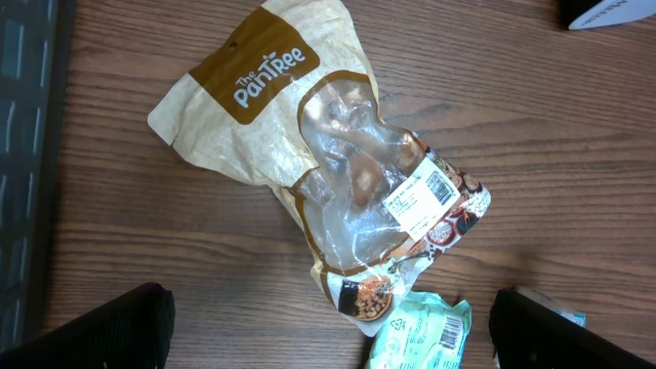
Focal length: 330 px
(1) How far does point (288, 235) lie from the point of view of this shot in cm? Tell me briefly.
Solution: Approximately 25.6 cm.
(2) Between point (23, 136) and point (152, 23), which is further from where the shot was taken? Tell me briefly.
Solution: Point (152, 23), it's more distant.
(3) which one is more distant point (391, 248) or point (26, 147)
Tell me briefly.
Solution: Point (391, 248) is more distant.
